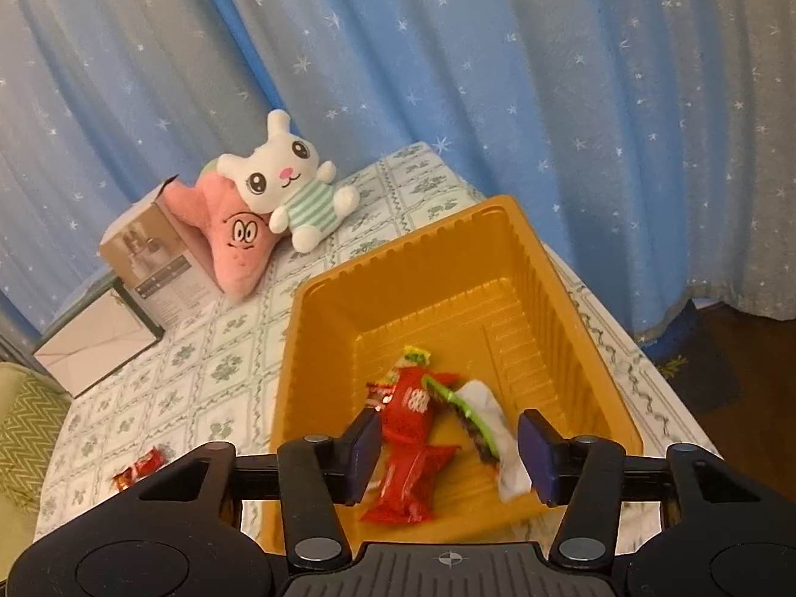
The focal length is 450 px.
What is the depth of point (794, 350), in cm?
94.8
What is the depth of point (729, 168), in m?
0.836
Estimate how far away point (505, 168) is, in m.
0.838
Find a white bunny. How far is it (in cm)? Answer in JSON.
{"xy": [285, 181], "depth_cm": 53.9}
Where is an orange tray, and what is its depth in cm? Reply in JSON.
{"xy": [472, 290], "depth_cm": 40.6}
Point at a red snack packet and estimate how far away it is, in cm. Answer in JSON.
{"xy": [412, 467], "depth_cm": 26.4}
